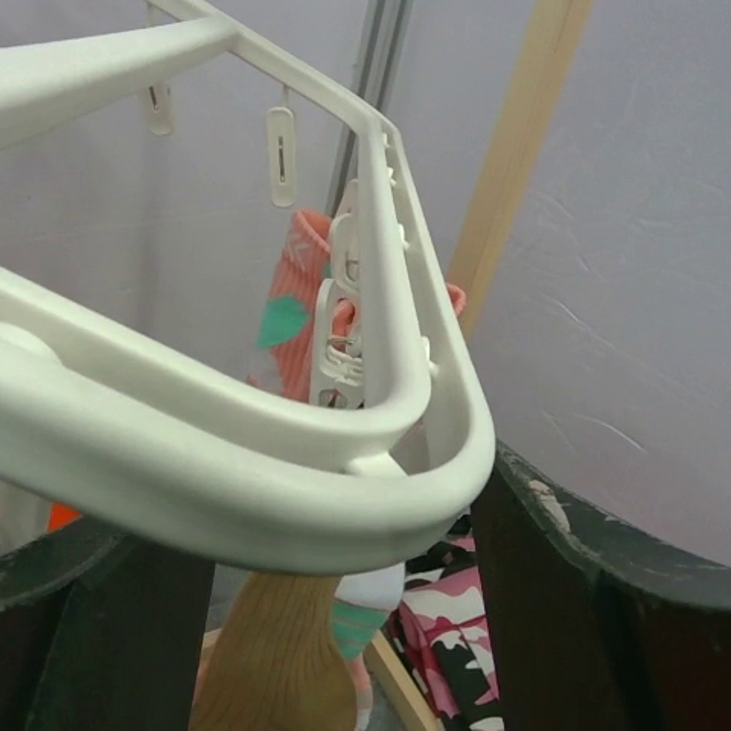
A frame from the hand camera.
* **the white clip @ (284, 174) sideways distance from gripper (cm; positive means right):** -3
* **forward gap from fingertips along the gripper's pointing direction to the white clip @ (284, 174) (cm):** 23
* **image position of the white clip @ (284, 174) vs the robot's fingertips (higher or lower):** higher
